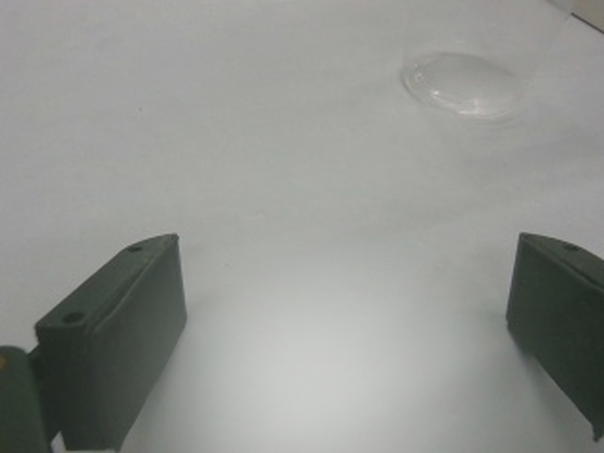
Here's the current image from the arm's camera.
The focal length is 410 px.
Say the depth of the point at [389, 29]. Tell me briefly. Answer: The depth is 197 millimetres.
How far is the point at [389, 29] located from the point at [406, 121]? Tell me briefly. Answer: Close to 73 millimetres.
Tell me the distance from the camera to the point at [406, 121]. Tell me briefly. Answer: 152 millimetres.
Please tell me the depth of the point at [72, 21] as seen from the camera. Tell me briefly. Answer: Roughly 199 millimetres from the viewpoint.
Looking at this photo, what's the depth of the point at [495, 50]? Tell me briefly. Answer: Estimated at 133 millimetres.
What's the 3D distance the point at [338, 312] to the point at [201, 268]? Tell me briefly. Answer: ~39 millimetres
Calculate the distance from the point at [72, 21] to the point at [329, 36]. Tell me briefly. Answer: Estimated: 124 millimetres.
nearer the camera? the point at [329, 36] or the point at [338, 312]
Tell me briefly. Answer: The point at [338, 312], by the look of it.
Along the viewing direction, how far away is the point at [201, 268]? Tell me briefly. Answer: 111 millimetres.
